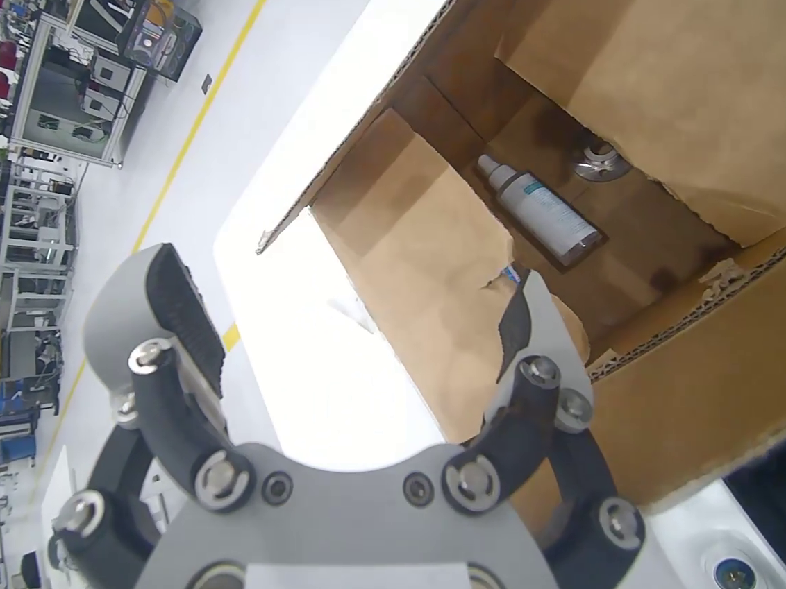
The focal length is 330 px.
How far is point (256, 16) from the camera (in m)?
1.944
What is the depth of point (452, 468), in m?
0.061
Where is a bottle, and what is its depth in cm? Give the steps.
Position in the image: (534, 205)
Edge pixels: (485, 154), (585, 253)
Size in pixels = sqrt((585 - 485)^2 + (253 - 154)^2) = 141 px
Real size ≈ 14.6 cm
Distance from the camera = focal length * real size / size in pixels = 330 * 14.6 / 141 = 34.2 cm
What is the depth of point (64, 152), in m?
2.976
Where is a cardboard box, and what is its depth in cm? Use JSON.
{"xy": [423, 207], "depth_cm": 24.2}
